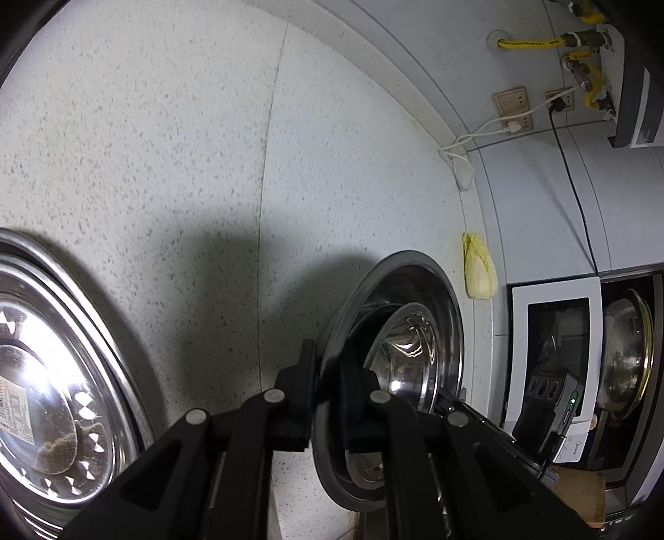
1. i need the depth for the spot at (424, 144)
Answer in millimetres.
About 447 mm
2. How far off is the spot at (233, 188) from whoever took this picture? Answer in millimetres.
About 166 mm
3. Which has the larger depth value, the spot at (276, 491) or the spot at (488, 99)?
The spot at (488, 99)
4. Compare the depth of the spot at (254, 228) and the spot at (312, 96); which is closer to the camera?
The spot at (254, 228)
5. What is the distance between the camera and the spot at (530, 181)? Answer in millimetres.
About 444 mm
